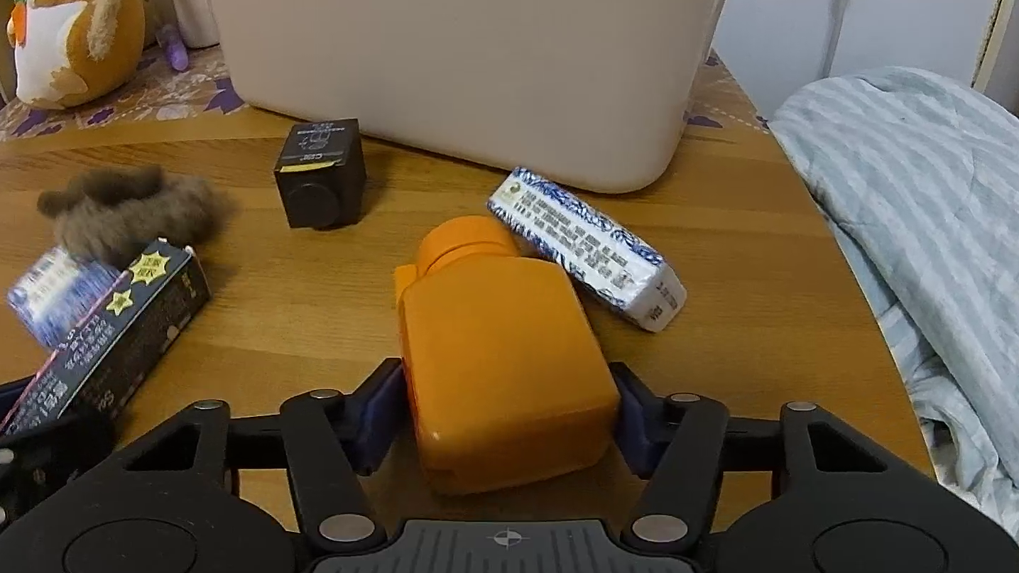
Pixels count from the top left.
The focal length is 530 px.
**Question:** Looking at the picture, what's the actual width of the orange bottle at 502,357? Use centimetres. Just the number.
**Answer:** 4.9

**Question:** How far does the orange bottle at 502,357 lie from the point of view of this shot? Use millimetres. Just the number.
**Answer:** 130

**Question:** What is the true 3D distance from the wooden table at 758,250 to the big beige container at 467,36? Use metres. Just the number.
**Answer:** 0.155

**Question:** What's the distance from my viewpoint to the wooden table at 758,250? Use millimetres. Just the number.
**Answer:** 220

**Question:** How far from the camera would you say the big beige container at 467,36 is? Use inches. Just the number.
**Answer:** 7.9

